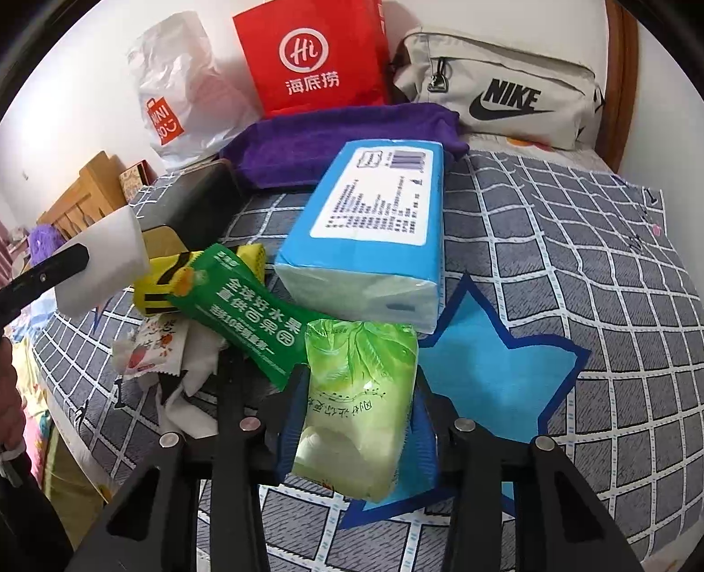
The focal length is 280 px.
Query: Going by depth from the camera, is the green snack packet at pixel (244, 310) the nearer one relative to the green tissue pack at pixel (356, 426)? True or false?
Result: false
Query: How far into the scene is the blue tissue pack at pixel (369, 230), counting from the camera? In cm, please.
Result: 14.5 centimetres
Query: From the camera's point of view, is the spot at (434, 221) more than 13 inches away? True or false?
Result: false
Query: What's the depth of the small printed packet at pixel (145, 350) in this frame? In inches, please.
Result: 5.9 inches
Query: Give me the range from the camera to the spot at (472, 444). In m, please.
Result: 0.062 metres
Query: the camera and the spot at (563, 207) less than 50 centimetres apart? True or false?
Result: true
